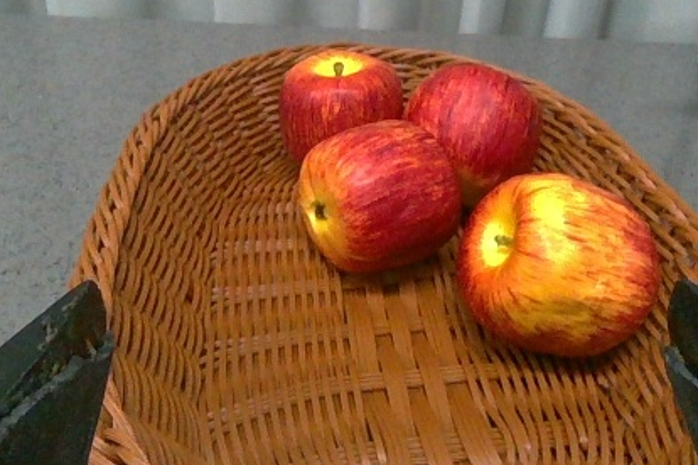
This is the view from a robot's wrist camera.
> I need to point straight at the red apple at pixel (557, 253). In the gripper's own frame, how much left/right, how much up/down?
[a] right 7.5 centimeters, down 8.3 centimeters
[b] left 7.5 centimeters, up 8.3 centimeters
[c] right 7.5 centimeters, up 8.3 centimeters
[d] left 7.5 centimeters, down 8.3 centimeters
a
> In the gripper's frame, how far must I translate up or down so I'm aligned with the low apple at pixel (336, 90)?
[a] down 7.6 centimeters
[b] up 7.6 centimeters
a
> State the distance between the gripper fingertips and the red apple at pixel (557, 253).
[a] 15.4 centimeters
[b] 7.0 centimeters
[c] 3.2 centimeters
a
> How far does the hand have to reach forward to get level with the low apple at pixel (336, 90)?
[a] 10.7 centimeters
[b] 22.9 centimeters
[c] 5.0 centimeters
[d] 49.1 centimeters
b
